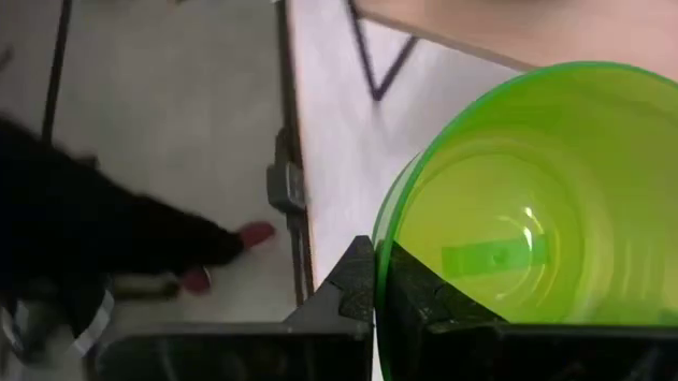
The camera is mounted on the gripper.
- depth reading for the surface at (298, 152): 0.44 m
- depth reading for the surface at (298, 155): 0.44 m
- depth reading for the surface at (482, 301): 0.15 m
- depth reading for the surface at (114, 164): 1.79 m
